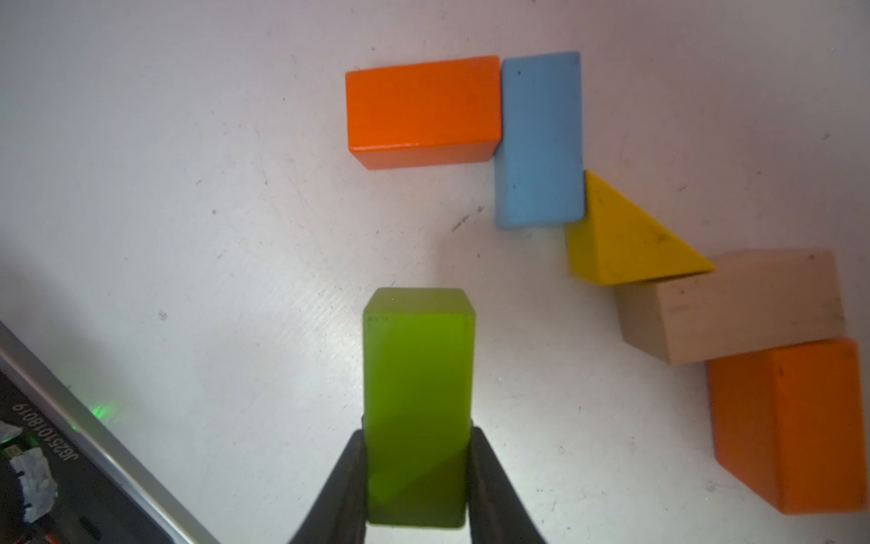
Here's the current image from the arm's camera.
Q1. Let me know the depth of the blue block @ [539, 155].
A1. 11.6 centimetres.

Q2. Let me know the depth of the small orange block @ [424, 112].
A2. 11.9 centimetres.

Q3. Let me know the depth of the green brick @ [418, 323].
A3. 7.6 centimetres.

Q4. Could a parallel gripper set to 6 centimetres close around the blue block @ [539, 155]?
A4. Yes.

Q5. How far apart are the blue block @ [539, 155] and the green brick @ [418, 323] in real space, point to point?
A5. 8.1 centimetres.

